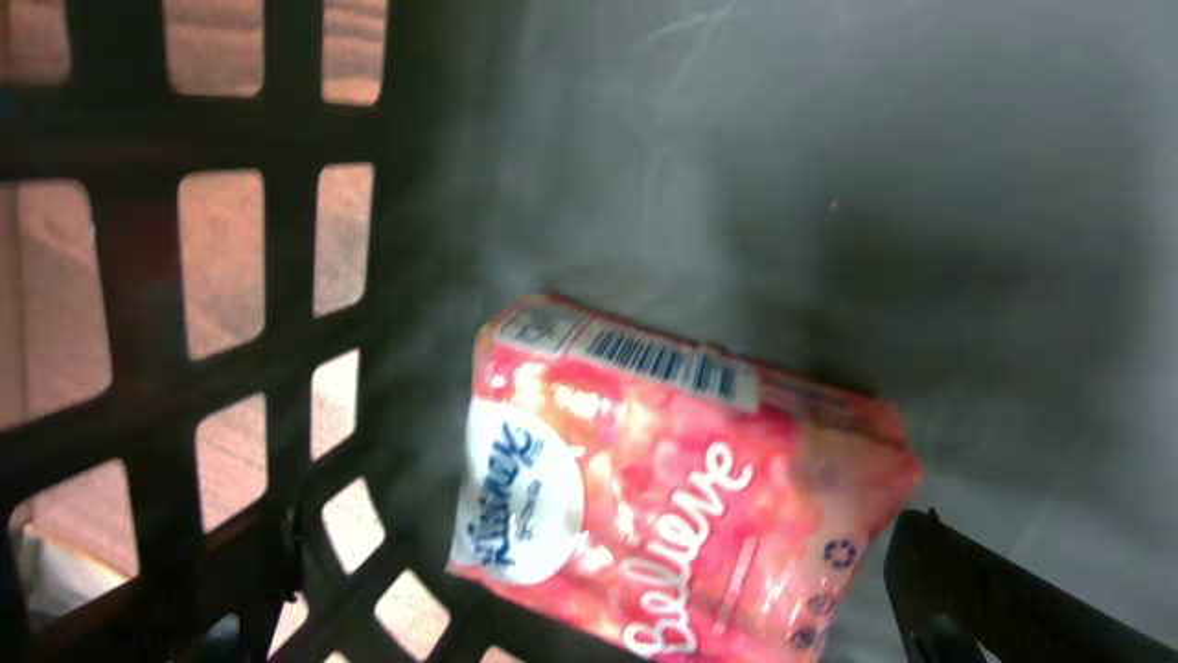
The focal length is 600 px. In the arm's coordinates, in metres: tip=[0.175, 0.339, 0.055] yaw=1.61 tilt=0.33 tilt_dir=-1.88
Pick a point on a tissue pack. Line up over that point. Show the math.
Tissue pack: pixel (681, 488)
Spot straight below the gripper: (596, 518)
Gap right in the image ≈ 0.013 m
Gap up in the image ≈ 0.007 m
Image right, in the arm's axes = (cos(yaw), sin(yaw)) = (cos(1.61), sin(1.61)) = (-0.039, 0.999)
Image up, in the arm's axes = (-sin(yaw), cos(yaw)) = (-0.999, -0.039)
Move = gap right × image right + gap up × image up = 0.013 × (-0.039, 0.999) + 0.007 × (-0.999, -0.039) = (-0.007, 0.013) m
Goal = tip + move = (0.175, 0.339) + (-0.007, 0.013) = (0.168, 0.352) m
Length of the move = √((-0.007)² + 0.013²) = 0.015 m
Already lined up (within 0.02 m)? 0.015 < 0.02, so yes
